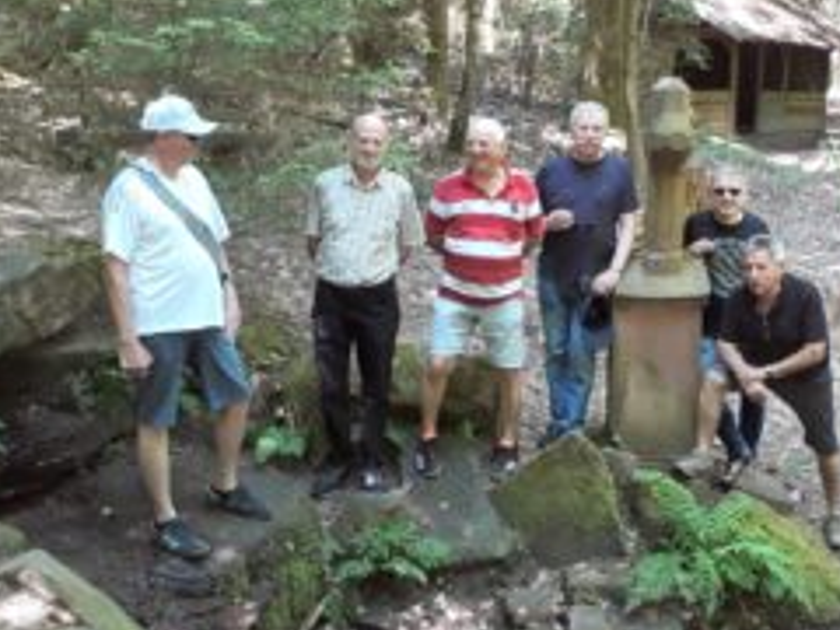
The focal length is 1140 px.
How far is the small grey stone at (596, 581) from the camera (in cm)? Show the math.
Edge pixels: (562, 581), (630, 581)
Physical size ≈ 28.9 cm
Size in pixels = 630 - 562 = 68 px
Distance = focal length × physical size / size in pixels = 1140 × 28.9 / 68 = 484.5 cm
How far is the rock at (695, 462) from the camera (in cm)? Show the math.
Edge pixels: (671, 465), (716, 465)
Physical size ≈ 21.3 cm
Size in pixels = 716 - 671 = 45 px
Distance = focal length × physical size / size in pixels = 1140 × 21.3 / 45 = 539.6 cm
